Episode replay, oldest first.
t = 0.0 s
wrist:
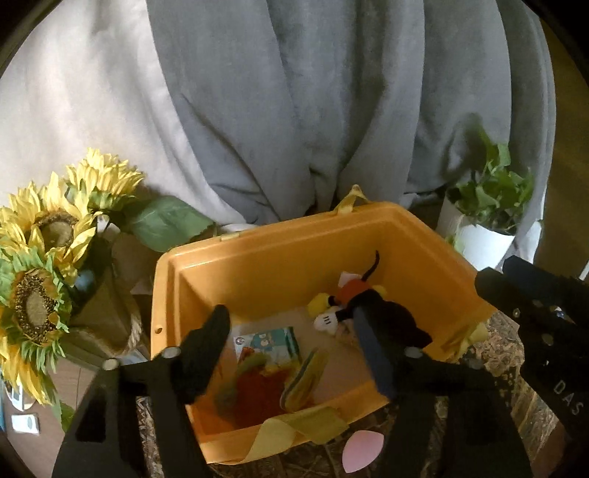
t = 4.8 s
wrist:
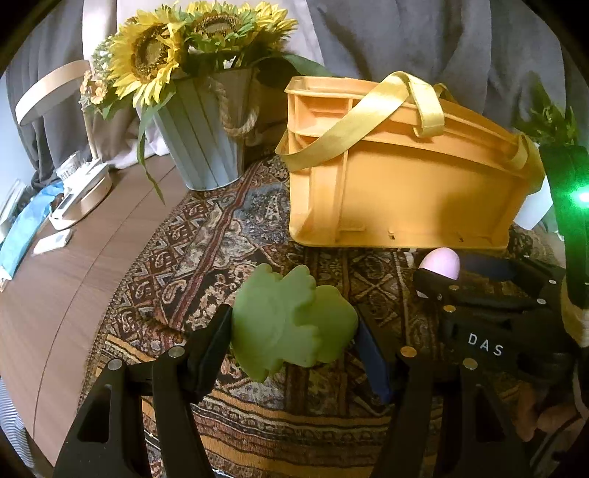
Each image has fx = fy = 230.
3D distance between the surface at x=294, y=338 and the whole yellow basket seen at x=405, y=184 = 15.7 cm
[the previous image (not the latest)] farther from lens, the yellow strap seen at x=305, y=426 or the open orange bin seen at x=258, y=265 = the open orange bin
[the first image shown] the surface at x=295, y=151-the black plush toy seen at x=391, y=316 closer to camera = the black plush toy seen at x=391, y=316
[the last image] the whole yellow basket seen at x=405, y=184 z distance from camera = 16.9 cm
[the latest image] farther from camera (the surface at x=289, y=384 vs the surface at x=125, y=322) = the surface at x=125, y=322
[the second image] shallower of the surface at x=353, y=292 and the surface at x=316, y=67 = the surface at x=353, y=292
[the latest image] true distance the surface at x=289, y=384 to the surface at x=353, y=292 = 9.3 cm
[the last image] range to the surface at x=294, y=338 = 8.2 cm
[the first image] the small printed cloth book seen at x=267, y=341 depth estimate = 24.2 cm
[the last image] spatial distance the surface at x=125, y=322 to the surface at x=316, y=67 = 39.4 cm
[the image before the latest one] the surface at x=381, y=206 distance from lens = 27.0 cm
